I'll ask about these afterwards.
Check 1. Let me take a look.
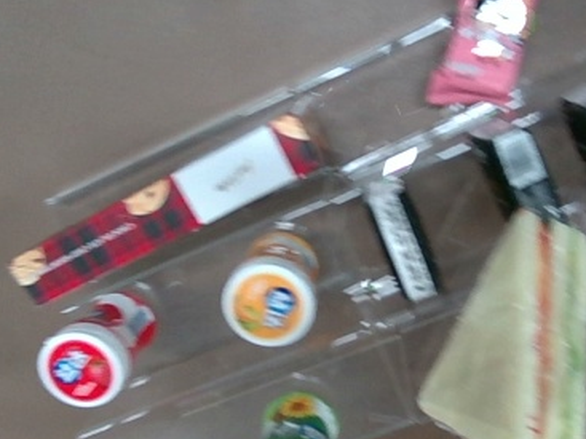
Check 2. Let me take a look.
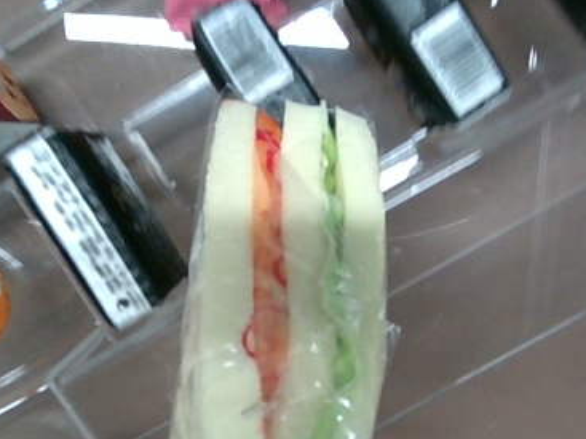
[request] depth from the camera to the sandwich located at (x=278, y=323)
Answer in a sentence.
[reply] In camera coordinates, the sandwich located at (x=278, y=323) has a depth of 129 mm.
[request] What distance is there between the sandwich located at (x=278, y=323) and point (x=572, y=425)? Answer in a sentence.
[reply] In the real scene, the sandwich located at (x=278, y=323) and point (x=572, y=425) are separated by 320 mm, point to point.
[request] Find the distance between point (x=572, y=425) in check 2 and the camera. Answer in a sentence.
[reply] Point (x=572, y=425) in check 2 sits 370 mm from the camera.
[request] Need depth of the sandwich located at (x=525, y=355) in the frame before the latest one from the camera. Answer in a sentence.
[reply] The sandwich located at (x=525, y=355) in the frame before the latest one sits 312 mm from the camera.
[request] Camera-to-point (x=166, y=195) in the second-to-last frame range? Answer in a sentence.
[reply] The distance from the camera to point (x=166, y=195) in the second-to-last frame comes out to 430 mm.
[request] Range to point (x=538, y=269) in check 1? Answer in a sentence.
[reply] Judging by eye, point (x=538, y=269) in check 1 is 341 mm from the camera.
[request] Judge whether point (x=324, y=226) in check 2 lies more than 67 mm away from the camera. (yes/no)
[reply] Yes
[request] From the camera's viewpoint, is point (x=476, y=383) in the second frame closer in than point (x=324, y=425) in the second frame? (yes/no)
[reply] No
